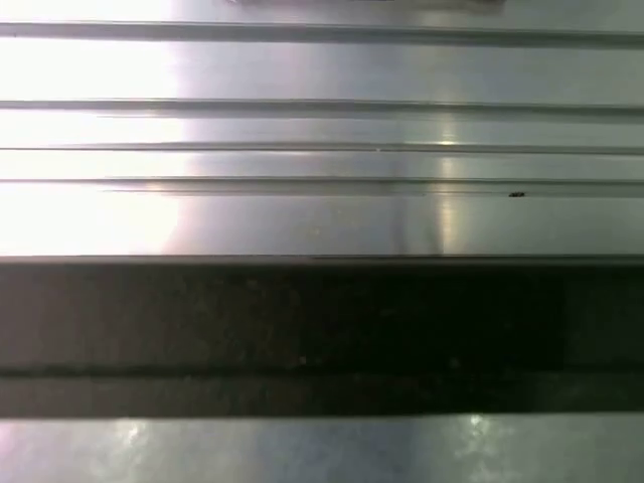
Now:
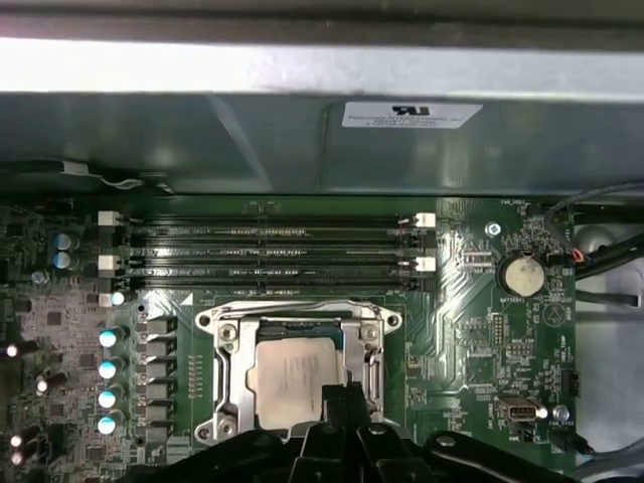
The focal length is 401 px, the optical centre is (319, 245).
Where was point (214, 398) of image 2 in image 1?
out of view
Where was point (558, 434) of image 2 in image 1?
out of view
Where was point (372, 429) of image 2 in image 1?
out of view
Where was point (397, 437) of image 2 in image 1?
on the gripper
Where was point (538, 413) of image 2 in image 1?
out of view
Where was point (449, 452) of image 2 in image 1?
on the gripper
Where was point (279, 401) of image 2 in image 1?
out of view
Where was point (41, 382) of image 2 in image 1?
out of view
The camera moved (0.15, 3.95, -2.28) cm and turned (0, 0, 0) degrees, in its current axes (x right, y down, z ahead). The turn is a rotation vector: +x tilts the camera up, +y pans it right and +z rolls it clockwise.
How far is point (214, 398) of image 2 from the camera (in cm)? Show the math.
In image 1: out of view, so can't triangulate
Depth ≈ 19.4 cm
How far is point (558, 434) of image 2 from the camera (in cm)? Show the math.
In image 1: out of view, so can't triangulate
Depth ≈ 20.0 cm
